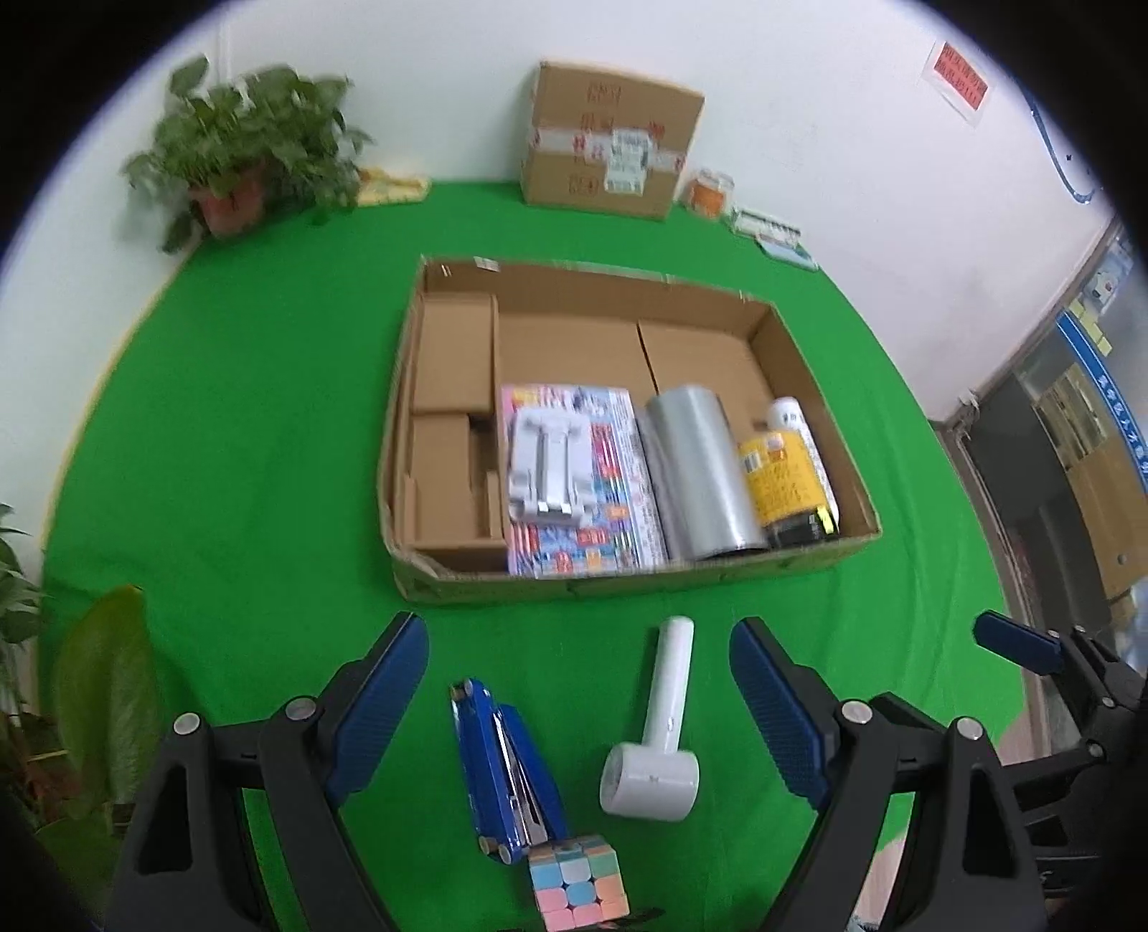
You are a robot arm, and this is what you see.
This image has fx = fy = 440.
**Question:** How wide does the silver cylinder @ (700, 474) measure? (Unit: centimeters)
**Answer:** 7.4 cm wide.

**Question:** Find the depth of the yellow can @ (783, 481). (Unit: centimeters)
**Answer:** Roughly 34.3 cm from the viewpoint.

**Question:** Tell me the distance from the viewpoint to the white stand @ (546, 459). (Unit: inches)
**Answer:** About 13.4 in.

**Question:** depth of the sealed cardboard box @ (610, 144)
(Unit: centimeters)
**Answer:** 59.2 cm or so.

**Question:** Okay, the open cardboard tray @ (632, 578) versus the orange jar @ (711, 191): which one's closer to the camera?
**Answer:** The open cardboard tray is closer.

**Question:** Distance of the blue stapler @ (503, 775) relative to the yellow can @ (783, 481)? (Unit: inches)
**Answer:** I get 12.3 in.

